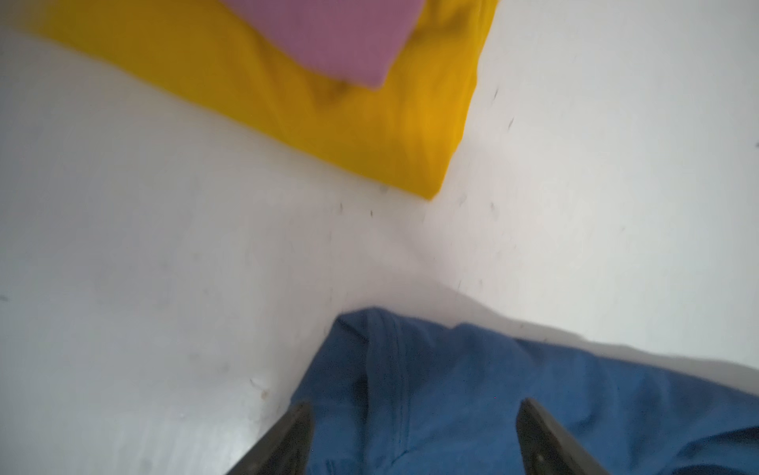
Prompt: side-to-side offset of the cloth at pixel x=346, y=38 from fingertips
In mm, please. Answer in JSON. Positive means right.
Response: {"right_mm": -15}

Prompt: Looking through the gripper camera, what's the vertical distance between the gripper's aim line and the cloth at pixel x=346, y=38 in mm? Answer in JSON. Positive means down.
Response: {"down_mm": -105}

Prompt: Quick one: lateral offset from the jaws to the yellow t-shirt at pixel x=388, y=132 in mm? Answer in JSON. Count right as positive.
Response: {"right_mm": -2}

